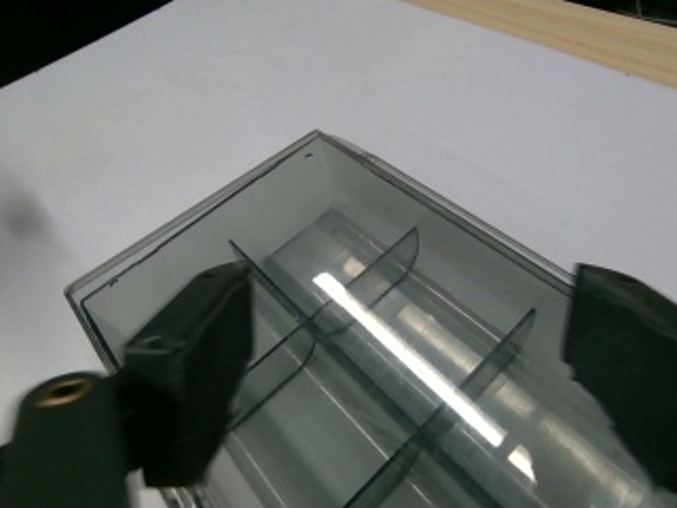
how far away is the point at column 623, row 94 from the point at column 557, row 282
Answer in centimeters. Approx. 14.1 cm
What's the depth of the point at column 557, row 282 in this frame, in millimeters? Approx. 196 mm
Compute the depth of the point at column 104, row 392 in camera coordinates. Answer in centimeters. Approx. 6.5 cm
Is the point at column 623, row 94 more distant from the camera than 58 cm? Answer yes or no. No
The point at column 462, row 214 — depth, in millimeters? Approx. 229 mm
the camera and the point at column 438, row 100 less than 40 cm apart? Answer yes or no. Yes
